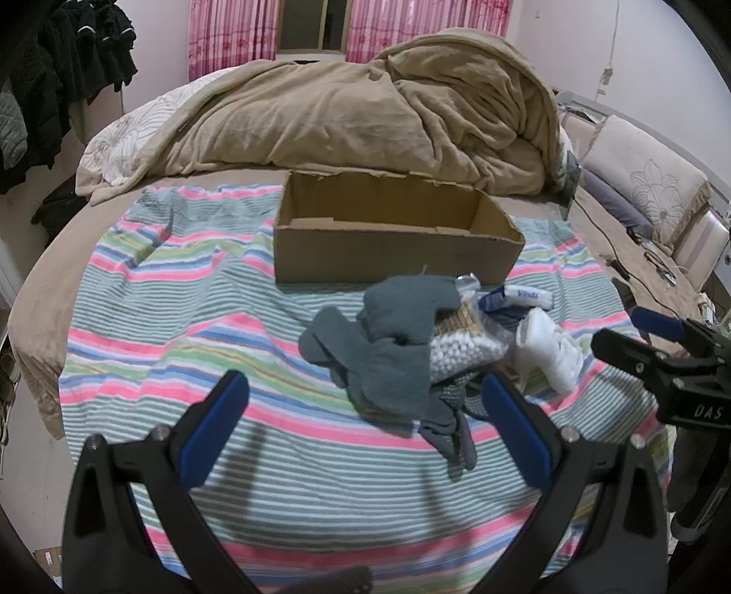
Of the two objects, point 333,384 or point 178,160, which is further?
point 178,160

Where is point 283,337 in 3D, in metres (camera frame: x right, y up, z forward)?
(-0.066, -0.035, 0.223)

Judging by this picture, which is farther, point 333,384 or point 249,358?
point 333,384

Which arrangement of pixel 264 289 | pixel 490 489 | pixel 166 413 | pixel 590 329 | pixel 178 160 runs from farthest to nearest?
pixel 178 160, pixel 590 329, pixel 264 289, pixel 490 489, pixel 166 413

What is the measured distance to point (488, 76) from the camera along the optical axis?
15.88 inches

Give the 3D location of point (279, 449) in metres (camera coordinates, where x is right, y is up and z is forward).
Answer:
(-0.045, -0.083, 0.130)

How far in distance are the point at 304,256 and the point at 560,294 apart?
0.311 meters

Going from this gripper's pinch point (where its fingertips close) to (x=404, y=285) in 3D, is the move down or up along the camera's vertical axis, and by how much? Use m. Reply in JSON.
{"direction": "up", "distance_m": 0.042}

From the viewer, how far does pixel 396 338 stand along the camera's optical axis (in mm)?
181

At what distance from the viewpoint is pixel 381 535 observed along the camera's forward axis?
116mm

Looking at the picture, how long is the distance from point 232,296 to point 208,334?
0.132ft

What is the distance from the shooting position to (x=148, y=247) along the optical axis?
0.902 ft

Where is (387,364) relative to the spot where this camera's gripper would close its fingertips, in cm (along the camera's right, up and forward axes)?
(1.6, -0.8, 4.2)

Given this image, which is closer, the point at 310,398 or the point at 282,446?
the point at 282,446

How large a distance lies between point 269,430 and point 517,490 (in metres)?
0.195

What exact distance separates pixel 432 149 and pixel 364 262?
0.396m

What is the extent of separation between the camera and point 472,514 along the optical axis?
0.487ft

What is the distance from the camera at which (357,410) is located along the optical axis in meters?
0.197

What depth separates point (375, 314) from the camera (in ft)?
0.620

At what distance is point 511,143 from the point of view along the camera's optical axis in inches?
21.30

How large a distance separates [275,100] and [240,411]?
24.07 inches

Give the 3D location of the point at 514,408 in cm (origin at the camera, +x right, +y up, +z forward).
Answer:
(5.3, -3.9, 8.2)

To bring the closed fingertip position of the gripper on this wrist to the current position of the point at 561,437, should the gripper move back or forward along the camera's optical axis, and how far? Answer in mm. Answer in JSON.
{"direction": "back", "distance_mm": 69}

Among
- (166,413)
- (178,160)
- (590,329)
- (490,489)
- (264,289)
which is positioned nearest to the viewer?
(166,413)

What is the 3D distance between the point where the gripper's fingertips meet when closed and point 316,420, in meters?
0.066

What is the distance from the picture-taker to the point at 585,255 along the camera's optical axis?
37.9 centimetres

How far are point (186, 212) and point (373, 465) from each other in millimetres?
392
